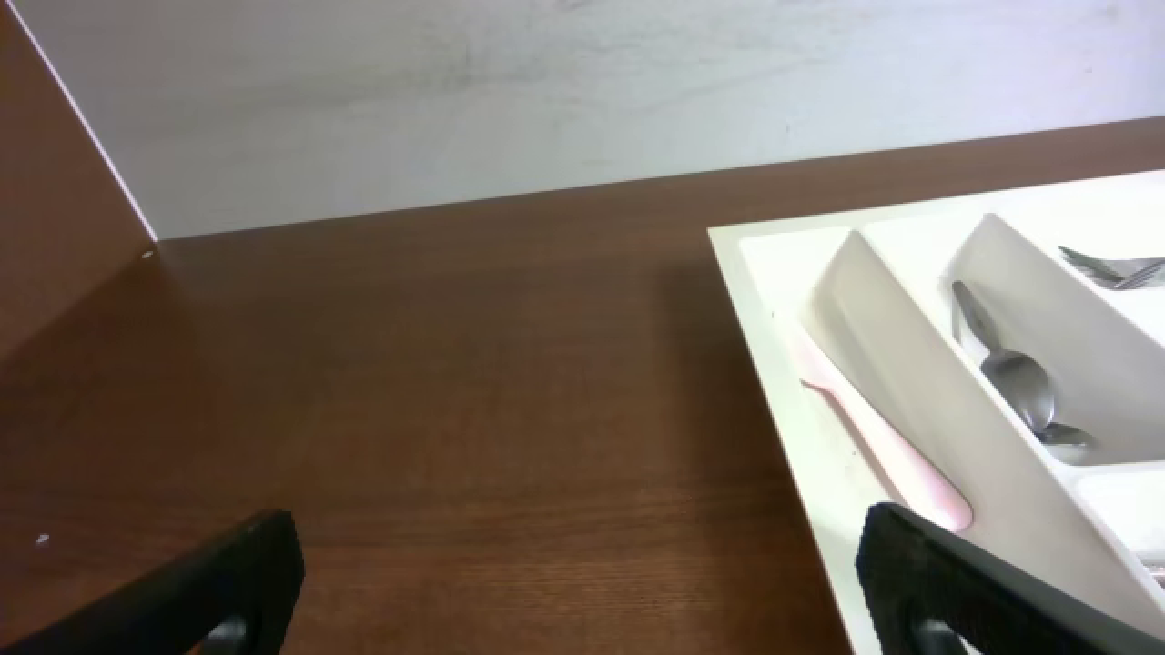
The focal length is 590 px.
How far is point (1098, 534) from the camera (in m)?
0.198
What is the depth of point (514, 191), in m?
0.619
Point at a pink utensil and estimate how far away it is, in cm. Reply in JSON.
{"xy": [929, 492], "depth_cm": 26.9}
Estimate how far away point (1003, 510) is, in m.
0.243
